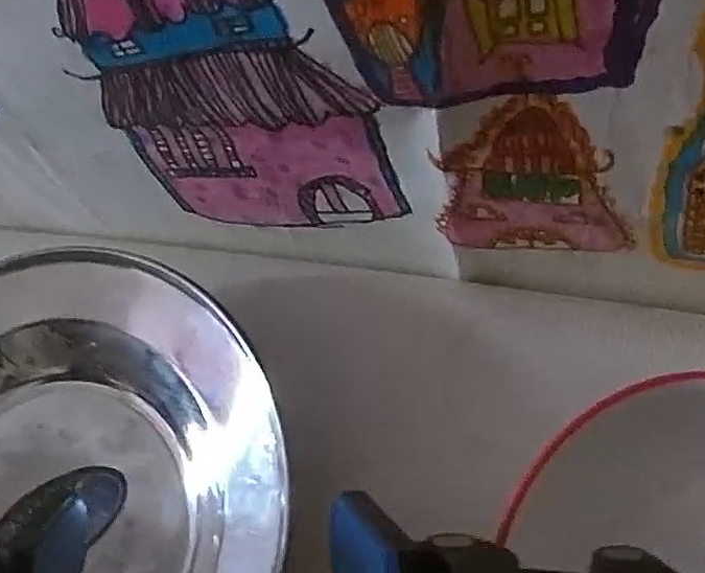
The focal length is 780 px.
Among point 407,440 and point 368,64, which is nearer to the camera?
point 368,64

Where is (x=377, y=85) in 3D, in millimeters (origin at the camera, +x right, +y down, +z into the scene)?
(6, -41, 157)

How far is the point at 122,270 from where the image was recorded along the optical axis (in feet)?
0.67

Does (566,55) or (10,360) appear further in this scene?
(10,360)

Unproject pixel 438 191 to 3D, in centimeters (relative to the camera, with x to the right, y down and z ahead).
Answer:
(2.1, -2.2, 18.4)

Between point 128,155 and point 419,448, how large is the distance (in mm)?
112

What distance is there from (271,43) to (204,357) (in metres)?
0.08

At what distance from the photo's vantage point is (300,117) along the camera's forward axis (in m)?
0.17

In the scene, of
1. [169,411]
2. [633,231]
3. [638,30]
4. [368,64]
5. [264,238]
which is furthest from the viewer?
[264,238]

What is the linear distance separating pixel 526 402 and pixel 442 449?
0.080 ft

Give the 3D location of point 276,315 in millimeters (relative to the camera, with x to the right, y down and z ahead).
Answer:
(-22, 8, 219)

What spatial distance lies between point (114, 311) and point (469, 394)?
9.8 cm

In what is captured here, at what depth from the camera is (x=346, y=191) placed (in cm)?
19.8

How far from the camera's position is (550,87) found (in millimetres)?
146

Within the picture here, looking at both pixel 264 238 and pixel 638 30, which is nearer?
pixel 638 30

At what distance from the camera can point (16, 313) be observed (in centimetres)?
21.1

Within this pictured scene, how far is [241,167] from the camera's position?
0.656 feet

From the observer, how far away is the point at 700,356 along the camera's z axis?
0.608 ft

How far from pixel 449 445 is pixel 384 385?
2.4 cm

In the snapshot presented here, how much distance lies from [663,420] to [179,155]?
13.8 cm

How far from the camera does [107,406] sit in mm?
214

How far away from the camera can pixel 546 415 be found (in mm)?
188

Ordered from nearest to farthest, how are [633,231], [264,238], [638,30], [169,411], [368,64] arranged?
[638,30]
[368,64]
[633,231]
[169,411]
[264,238]
